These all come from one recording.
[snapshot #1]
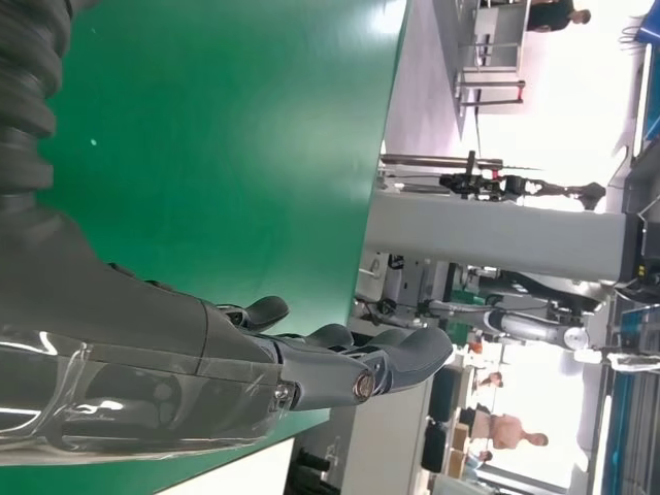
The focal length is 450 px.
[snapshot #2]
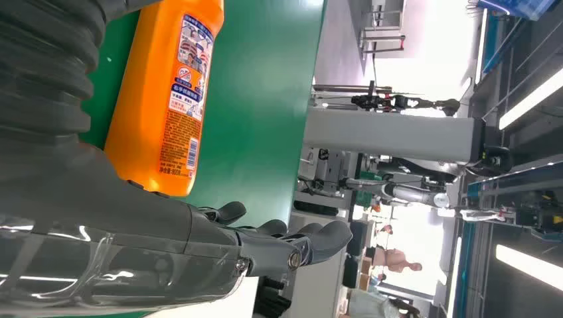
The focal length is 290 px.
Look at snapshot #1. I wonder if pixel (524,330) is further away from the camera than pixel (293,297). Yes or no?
Yes.

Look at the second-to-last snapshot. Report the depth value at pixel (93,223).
Around 0.327 m.

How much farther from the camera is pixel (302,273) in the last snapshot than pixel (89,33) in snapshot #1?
1.746 m.

